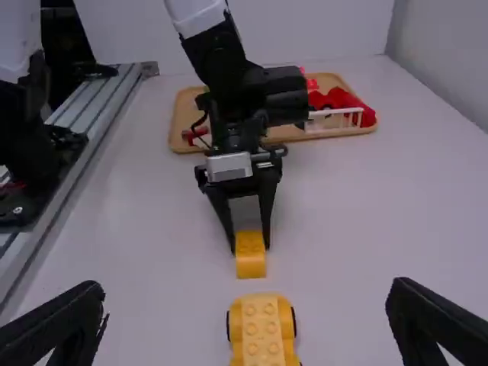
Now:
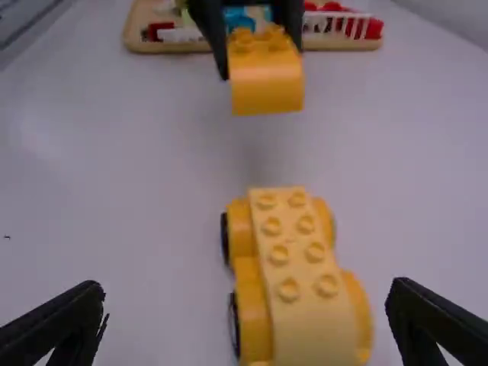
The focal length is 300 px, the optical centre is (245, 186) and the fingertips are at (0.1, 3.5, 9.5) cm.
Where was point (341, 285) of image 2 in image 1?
out of view
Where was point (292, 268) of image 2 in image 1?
[258, 357]
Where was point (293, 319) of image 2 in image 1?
out of view
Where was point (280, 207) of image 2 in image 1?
[258, 315]
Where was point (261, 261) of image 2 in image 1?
[243, 350]
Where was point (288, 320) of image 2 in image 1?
out of view
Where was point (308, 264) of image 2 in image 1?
[268, 355]
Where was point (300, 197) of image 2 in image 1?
[272, 307]
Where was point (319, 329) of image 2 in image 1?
out of view
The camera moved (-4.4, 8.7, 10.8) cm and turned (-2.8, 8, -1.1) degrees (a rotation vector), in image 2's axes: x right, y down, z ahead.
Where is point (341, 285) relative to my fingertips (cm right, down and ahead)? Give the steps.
Same point in image 1: out of view, so can't triangulate
Depth by eye ≈ 12.1 cm
Right of the camera = (x − centre x) × depth ÷ focal length = (341 − 245) × 12.1 ÷ 300 = 3.9 cm
Down from the camera = (y − centre y) × depth ÷ focal length = (285 − 186) × 12.1 ÷ 300 = 4.0 cm
From the fingertips = (right, down, depth) − fingertips = (3.9, 4.0, 12.1) − (0.1, 3.5, 9.5) = (3.8, 0.5, 2.6) cm
Between the fingers? no
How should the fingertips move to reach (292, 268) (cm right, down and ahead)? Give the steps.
Same point in image 1: (258, 357)
Lens distortion: small
With the camera's turn undone = (258, 357) rotated by (2.8, -8, 1.1) degrees = (213, 339)
Disparity in x = 213 − 292 = -79 px
Pixels from centre = 213 − 245 = -32 px
Depth = (focal length × move right − pixels from centre × move ahead) ÷ disparity = (300 × (-4.4) − (-32) × 10.8) ÷ (-79) = (-1320 − (-345.6)) ÷ (-79) = -974.4 ÷ (-79) = 12.3 cm
Right of the camera = (x − centre x) × depth ÷ focal length = (292 − 245) × 12.3 ÷ 300 = 1.9 cm
Down from the camera = (y − centre y) × depth ÷ focal length = (268 − 186) × 12.3 ÷ 300 = 3.4 cm
From the fingertips = (right, down, depth) − fingertips = (1.9, 3.4, 12.3) − (0.1, 3.5, 9.5) = (1.8, -0.1, 2.8) cm
Between the fingers? no
